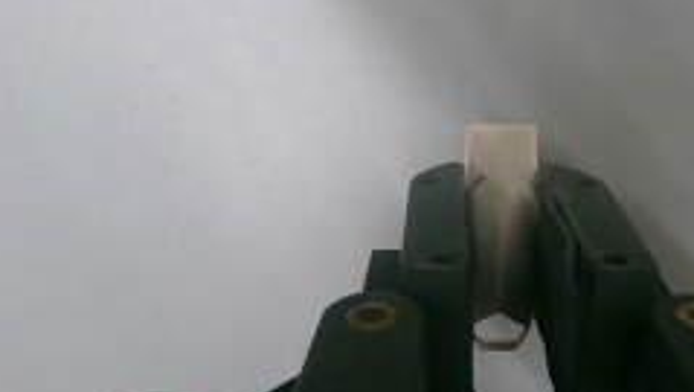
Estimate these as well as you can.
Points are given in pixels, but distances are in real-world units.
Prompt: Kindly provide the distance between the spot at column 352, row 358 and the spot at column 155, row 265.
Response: 8.5cm

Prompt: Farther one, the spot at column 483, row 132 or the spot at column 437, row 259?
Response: the spot at column 483, row 132

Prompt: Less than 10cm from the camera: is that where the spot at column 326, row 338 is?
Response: yes

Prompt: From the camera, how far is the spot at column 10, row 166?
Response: 15.1cm

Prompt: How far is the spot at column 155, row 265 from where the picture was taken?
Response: 14.1cm

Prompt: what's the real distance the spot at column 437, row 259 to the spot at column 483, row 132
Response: 2.9cm

